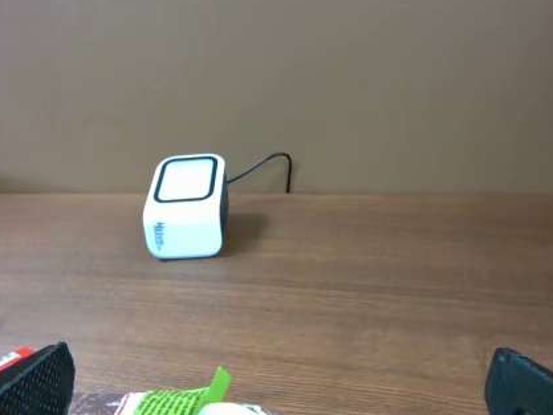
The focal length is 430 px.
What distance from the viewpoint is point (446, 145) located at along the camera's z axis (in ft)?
1.87

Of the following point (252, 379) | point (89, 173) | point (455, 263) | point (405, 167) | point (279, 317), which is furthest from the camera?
point (89, 173)

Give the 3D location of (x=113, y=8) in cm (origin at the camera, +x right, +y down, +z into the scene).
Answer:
(-21.8, -26.7, 57.6)

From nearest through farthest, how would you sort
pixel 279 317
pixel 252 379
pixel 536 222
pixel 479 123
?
pixel 252 379
pixel 279 317
pixel 536 222
pixel 479 123

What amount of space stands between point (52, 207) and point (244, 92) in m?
0.36

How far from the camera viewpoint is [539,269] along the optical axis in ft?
1.39

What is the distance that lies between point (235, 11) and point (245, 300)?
0.36m

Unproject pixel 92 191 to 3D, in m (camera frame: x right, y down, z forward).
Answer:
(-0.311, -0.027, 0.728)

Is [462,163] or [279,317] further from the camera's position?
[462,163]

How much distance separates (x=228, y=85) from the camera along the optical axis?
0.59 m

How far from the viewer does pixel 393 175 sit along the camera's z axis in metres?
0.60

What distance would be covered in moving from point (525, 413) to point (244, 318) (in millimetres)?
331

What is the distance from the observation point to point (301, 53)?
553mm

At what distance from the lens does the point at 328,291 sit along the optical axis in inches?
16.69

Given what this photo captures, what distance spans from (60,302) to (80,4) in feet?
1.32

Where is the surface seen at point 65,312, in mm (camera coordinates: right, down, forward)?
(-210, 105, 428)

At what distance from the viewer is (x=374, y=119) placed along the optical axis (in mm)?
573

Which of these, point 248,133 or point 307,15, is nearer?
point 307,15

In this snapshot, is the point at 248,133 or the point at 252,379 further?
the point at 248,133

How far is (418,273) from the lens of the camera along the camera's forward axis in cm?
43.6

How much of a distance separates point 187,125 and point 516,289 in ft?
1.54

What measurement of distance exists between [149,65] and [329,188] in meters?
0.31

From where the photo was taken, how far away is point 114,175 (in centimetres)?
70.3
